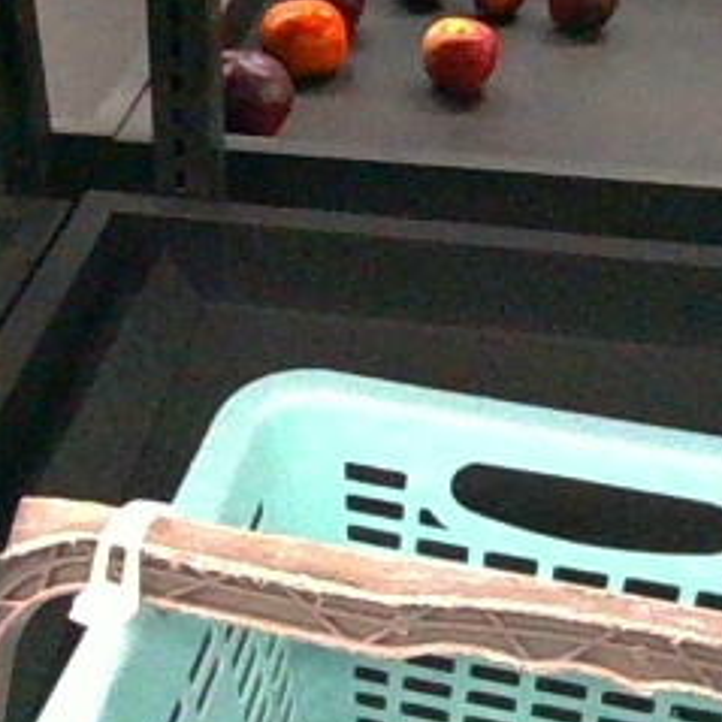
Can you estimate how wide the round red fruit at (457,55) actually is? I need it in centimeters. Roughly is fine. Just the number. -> 7
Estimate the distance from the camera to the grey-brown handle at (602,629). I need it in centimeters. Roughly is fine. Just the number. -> 24
